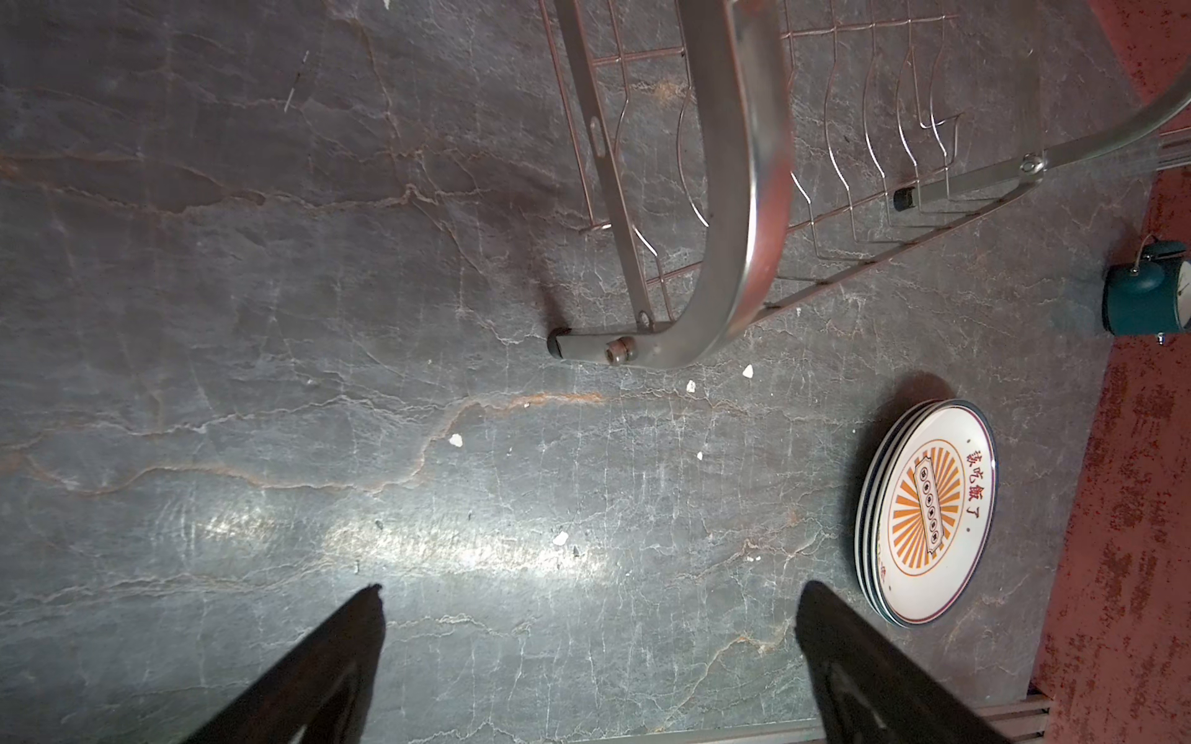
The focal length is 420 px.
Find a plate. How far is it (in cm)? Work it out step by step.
Location: (936, 489)
Endpoints: (917, 623), (947, 402)
Apparent size = √((947 − 917)² + (623 − 402)²) = 223 px
True size ≈ 17.8 cm
Depth = focal length × true size / apparent size = 420 × 17.8 / 223 = 33.5 cm
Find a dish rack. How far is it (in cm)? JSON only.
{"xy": [878, 190], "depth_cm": 32.4}
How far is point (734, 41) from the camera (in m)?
0.07
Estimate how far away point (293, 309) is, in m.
0.17
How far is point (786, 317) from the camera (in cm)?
29.3
